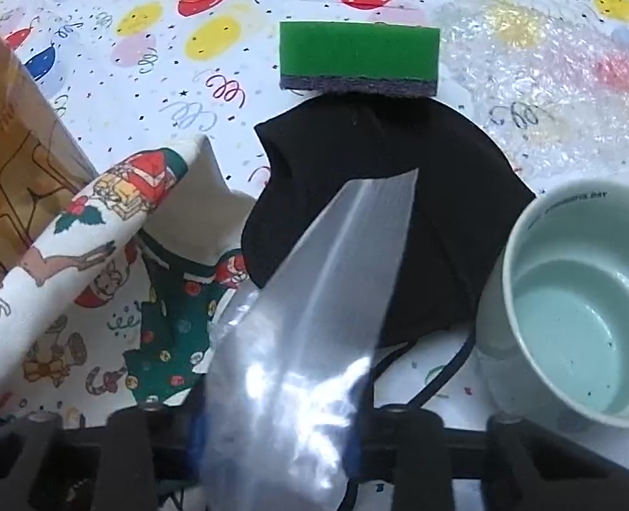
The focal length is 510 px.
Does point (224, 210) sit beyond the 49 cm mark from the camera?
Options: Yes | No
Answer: No
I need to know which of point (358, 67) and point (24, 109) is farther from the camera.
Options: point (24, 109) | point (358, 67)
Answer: point (358, 67)
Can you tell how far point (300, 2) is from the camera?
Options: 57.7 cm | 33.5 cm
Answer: 33.5 cm
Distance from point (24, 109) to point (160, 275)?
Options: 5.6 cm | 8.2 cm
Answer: 8.2 cm
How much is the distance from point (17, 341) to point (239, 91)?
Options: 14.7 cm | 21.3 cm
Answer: 21.3 cm
